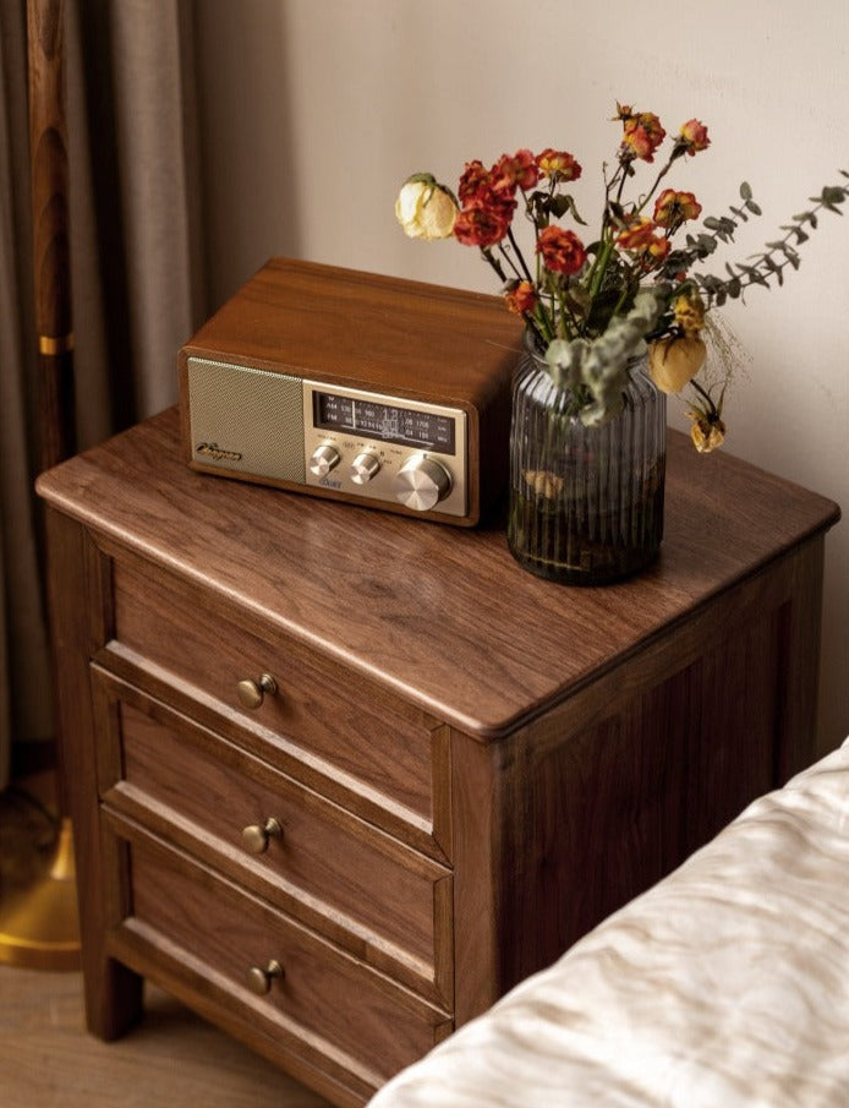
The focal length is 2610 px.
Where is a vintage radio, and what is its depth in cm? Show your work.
Location: (355, 391)
Opposite edges: (179, 366), (509, 413)
Apparent span = sqrt((509 - 179)^2 + (413 - 366)^2) = 333 px
Actual span: about 26.5 cm
Depth = focal length * actual span / apparent span = 2610 * 26.5 / 333 = 207.7 cm
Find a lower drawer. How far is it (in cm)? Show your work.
Location: (244, 959)
Opposite edges: (111, 844), (417, 1057)
Apparent span = sqrt((417 - 111)^2 + (1057 - 844)^2) = 373 px
Actual span: about 31.8 cm
Depth = focal length * actual span / apparent span = 2610 * 31.8 / 373 = 222.5 cm
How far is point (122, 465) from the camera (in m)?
2.174
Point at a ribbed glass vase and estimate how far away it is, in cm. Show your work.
Location: (586, 480)
Opposite edges: (540, 358), (589, 583)
Apparent span = sqrt((589 - 540)^2 + (583 - 358)^2) = 230 px
Actual span: about 17.3 cm
Depth = focal length * actual span / apparent span = 2610 * 17.3 / 230 = 196.3 cm
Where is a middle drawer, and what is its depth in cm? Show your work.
Location: (277, 838)
Opposite edges: (96, 703), (450, 953)
Apparent span = sqrt((450 - 96)^2 + (953 - 703)^2) = 433 px
Actual span: about 35.5 cm
Depth = focal length * actual span / apparent span = 2610 * 35.5 / 433 = 214.0 cm
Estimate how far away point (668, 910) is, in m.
1.698
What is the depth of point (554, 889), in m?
1.992
